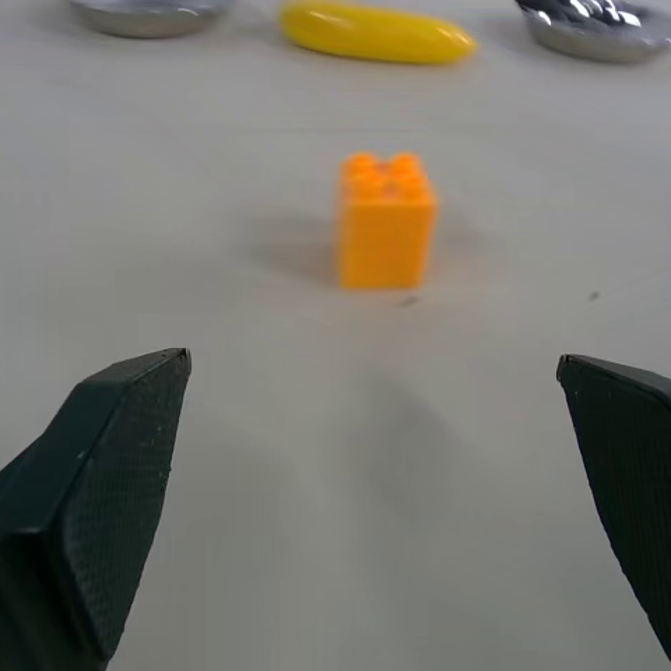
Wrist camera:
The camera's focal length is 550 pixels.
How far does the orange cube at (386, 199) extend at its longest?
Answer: 4.9 cm
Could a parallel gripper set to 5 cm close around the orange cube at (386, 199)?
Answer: yes
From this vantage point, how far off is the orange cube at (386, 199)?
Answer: 19.8 cm
